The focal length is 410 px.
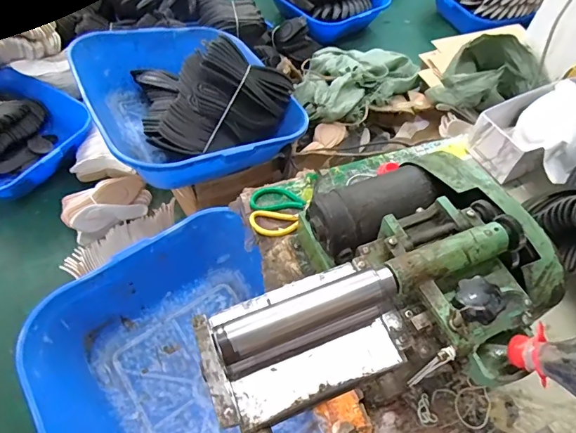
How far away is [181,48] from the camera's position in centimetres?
136.0

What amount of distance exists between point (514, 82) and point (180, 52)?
104.1 centimetres

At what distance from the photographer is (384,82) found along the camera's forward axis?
4.732 ft

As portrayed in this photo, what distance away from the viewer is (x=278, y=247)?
0.719m

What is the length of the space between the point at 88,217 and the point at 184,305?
469 millimetres

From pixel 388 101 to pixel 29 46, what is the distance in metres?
1.410

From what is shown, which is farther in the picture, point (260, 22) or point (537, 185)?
point (260, 22)

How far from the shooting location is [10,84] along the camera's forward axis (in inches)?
66.89

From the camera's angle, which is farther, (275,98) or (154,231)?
(154,231)

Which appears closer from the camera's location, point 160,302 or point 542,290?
point 542,290

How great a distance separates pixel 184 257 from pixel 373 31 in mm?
1972

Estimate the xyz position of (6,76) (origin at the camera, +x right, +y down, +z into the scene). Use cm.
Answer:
(-114.1, -56.8, 167.9)

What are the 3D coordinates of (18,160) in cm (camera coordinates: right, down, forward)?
(-107.1, -22.2, 164.6)

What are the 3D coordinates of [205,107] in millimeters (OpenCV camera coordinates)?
(-212, -280, 1063)

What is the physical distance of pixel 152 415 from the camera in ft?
2.750

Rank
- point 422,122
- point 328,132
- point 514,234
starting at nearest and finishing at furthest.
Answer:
point 514,234 < point 328,132 < point 422,122

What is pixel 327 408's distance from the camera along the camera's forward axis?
570 millimetres

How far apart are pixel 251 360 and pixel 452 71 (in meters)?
1.122

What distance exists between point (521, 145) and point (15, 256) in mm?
1600

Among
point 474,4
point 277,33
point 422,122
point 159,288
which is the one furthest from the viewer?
point 474,4

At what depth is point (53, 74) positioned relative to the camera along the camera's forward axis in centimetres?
168.9

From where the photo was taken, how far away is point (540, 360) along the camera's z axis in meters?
0.381

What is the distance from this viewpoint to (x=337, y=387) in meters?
0.394
